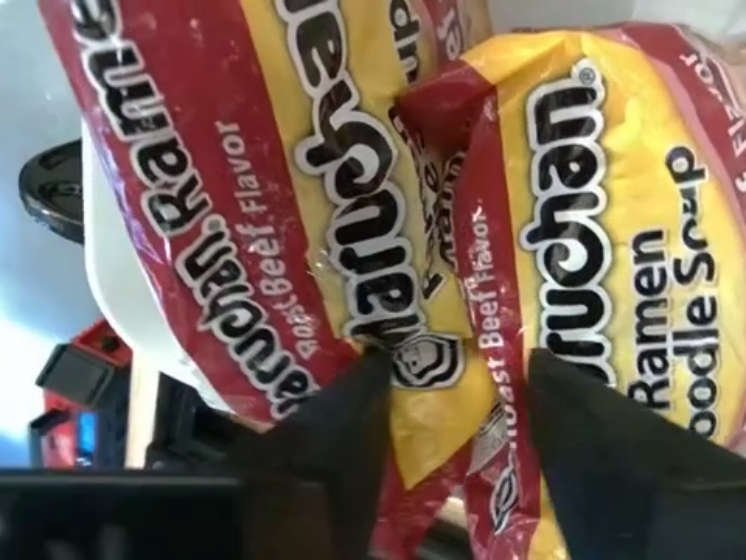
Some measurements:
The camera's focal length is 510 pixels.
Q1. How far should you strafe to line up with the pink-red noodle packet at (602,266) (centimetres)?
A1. 2.4 cm to the right

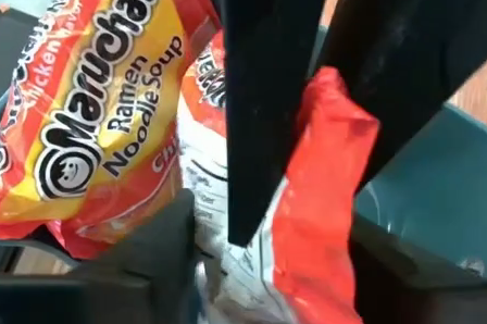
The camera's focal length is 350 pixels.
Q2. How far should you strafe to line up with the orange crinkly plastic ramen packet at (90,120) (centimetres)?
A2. 5.6 cm to the left

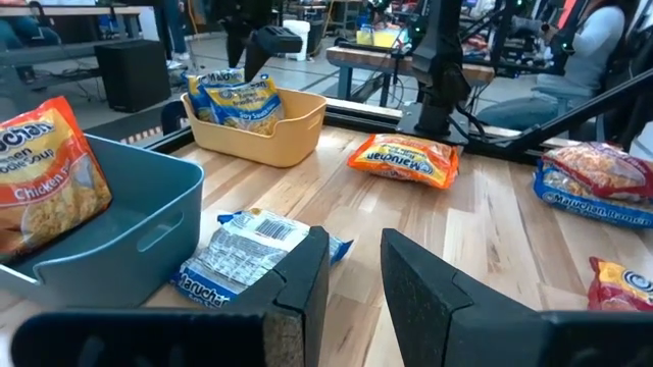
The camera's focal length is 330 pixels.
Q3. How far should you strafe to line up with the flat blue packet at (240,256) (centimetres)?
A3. 8.5 cm to the left

